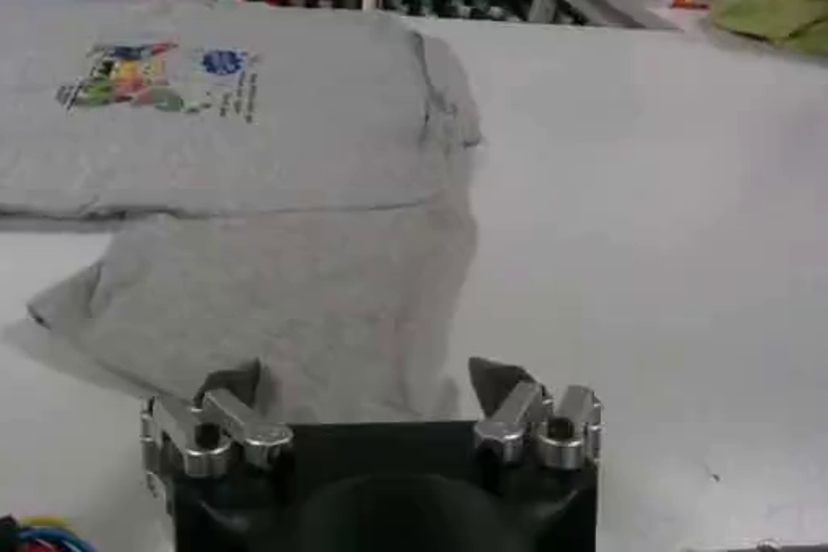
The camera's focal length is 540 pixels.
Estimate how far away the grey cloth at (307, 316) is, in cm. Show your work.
Actual size ≈ 18.8 cm
Opposite edges: (54, 334), (454, 306)
Size in pixels = √((454 − 54)² + (334 − 306)²) = 401 px
Distance = focal length × actual size / size in pixels = 540 × 18.8 / 401 = 25.3 cm
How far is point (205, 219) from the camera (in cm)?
30.8
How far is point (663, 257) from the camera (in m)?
0.32
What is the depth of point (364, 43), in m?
0.55
